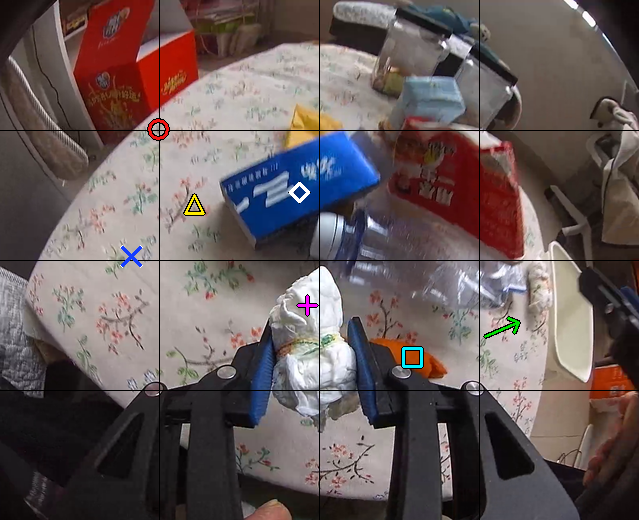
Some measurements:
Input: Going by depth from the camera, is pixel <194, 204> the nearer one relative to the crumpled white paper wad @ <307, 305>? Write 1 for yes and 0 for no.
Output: 0
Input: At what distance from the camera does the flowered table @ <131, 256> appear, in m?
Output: 0.184
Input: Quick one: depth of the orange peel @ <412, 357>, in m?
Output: 0.170
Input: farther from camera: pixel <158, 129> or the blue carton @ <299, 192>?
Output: pixel <158, 129>
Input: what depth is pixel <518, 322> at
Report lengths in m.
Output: 0.237
